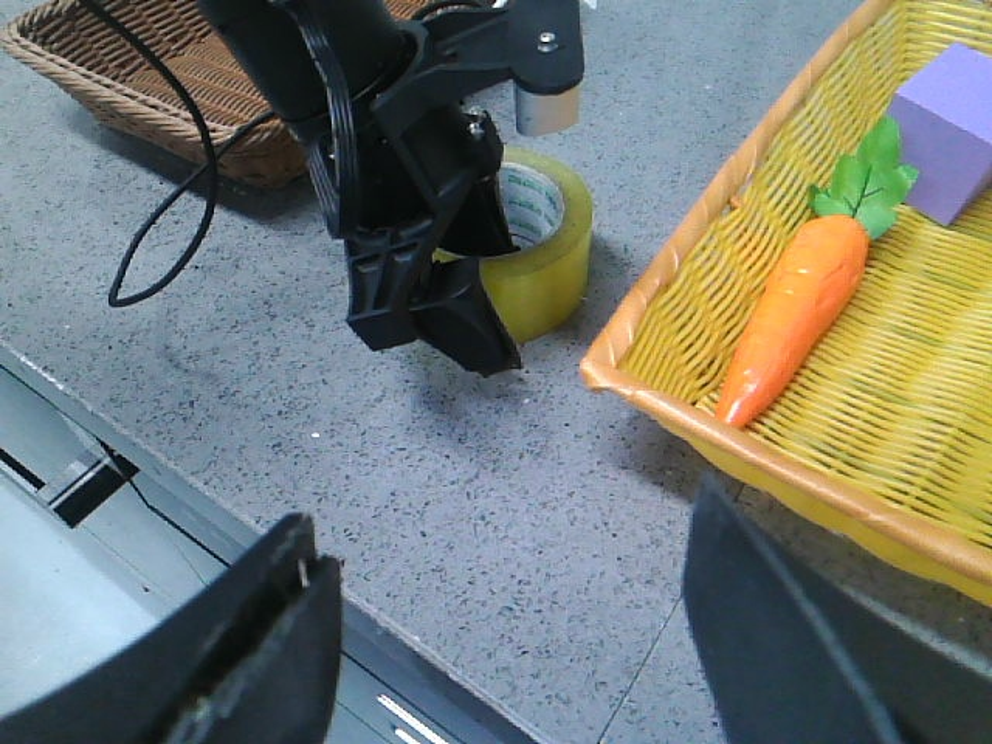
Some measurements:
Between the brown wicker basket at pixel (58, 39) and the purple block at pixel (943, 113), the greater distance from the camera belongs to the brown wicker basket.
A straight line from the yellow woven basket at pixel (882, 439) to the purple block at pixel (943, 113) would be 6.9 in long.
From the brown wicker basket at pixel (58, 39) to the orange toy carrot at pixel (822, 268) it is 20.0 in.
